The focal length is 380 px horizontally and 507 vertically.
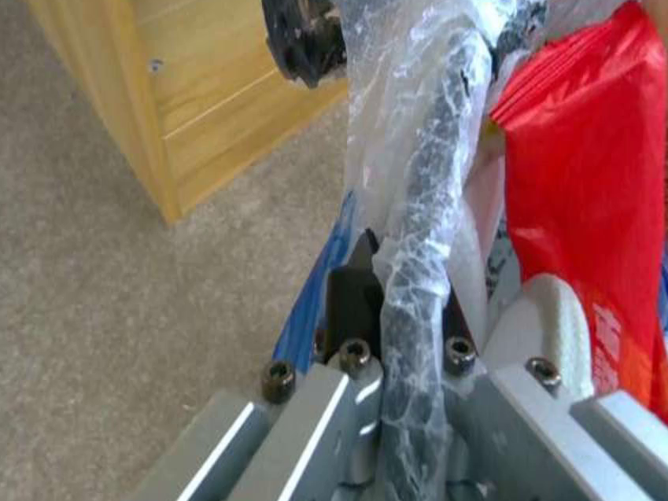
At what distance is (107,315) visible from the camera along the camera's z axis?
1.216 ft

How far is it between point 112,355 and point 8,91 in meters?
0.298

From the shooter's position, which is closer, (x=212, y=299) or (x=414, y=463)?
(x=414, y=463)

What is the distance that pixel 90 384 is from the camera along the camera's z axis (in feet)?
1.125

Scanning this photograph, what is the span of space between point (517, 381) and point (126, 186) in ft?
1.469

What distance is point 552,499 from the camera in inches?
2.66

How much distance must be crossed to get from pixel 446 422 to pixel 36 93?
0.561 meters

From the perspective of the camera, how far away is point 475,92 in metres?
0.125

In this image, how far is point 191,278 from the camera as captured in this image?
398 millimetres

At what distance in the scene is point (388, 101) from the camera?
160 mm

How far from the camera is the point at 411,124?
0.463ft

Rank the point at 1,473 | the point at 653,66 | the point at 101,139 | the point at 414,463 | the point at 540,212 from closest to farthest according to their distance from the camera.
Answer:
the point at 414,463 < the point at 653,66 < the point at 540,212 < the point at 1,473 < the point at 101,139

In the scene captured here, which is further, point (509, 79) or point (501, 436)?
point (509, 79)

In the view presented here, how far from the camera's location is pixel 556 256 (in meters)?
0.170

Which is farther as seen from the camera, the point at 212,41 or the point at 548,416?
the point at 212,41

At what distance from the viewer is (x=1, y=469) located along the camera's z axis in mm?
306

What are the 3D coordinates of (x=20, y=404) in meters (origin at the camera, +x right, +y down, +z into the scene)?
(-0.266, 0.098, 0.328)

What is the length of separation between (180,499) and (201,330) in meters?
0.330

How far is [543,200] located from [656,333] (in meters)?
0.062

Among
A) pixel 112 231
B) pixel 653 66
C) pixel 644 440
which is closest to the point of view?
pixel 644 440

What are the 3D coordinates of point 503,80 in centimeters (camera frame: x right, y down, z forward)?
(6.3, -4.7, 14.1)

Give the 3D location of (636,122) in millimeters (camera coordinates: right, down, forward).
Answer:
(111, -35, 136)

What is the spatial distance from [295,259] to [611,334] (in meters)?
0.312
